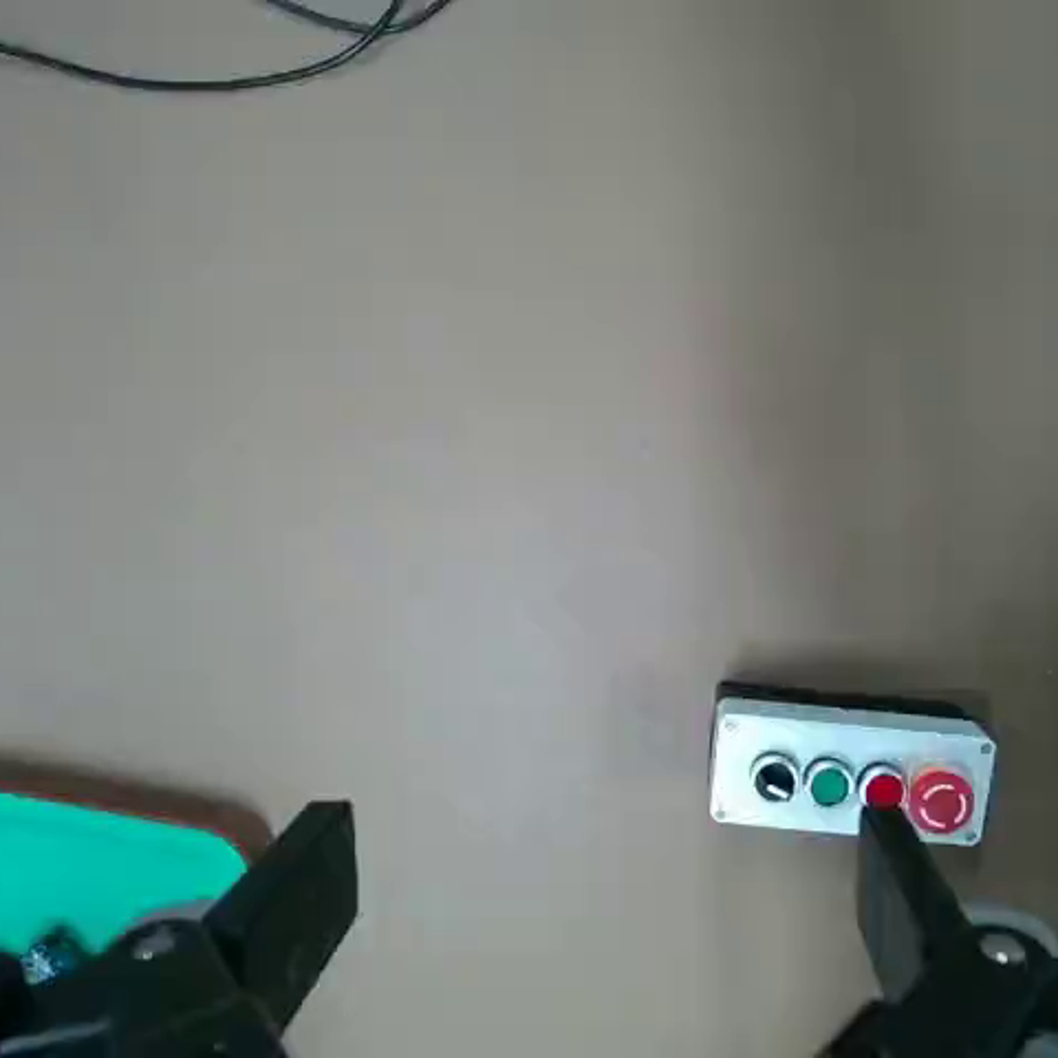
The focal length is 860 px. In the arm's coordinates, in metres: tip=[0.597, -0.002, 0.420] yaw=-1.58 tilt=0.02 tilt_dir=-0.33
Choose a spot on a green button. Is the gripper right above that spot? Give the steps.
Green button: pixel (827, 787)
Where the gripper would land: (653, 548)
Gap right in the picture ≈ 0.106 m
Gap up in the picture ≈ -0.137 m
Picture right, in the arm's axes = (cos(yaw), sin(yaw)) = (cos(-1.58), sin(-1.58)) = (-0.009, -1.000)
Picture up, in the arm's axes = (-sin(yaw), cos(yaw)) = (1.000, -0.009)
Move = gap right × picture right + gap up × picture up = 0.106 × (-0.009, -1.000) + (-0.137) × (1.000, -0.009) = (-0.138, -0.105) m
Target = tip + move = (0.597, -0.002) + (-0.138, -0.105) = (0.459, -0.107) m
Distance to move = √((-0.138)² + (-0.105)²) = 0.173 m
Lined up (within 0.02 m)? 0.173 ≥ 0.02, so no
